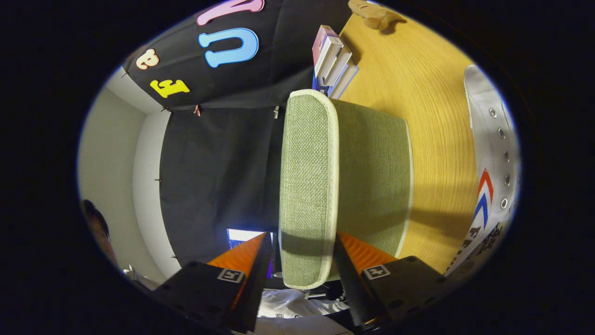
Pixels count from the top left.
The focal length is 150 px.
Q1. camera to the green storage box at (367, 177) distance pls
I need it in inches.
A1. 6.0

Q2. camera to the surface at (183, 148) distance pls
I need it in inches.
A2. 41.6

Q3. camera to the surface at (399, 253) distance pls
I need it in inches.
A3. 6.5

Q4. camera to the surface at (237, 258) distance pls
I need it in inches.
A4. 3.4

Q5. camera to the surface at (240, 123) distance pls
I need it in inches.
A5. 44.3

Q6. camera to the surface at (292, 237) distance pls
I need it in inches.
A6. 4.8

